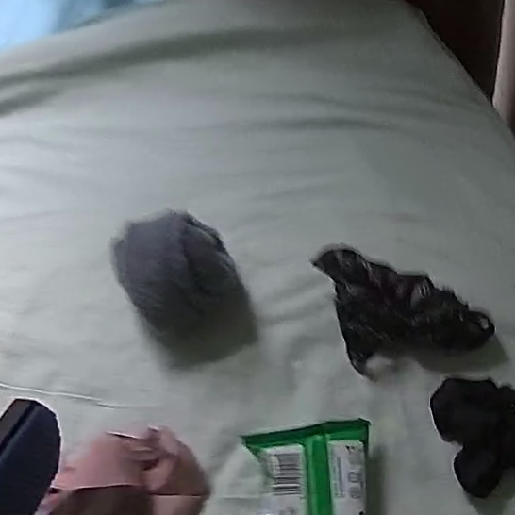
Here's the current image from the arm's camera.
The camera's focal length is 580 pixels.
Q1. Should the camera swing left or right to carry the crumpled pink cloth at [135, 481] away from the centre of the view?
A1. right

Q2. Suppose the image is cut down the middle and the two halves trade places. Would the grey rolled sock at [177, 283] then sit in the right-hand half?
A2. yes

